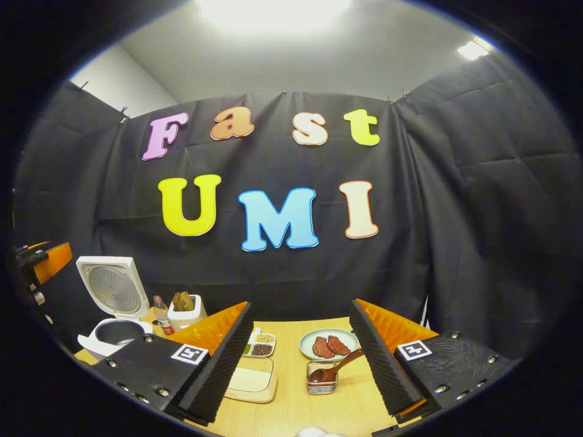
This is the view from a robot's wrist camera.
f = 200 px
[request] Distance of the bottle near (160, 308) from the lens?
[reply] 480mm
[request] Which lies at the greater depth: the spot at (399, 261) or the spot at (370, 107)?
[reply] the spot at (370, 107)
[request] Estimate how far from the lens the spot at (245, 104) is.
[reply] 892mm
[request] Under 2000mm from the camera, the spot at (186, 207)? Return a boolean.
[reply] true
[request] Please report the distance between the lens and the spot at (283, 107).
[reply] 913mm
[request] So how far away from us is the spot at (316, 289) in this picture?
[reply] 822mm
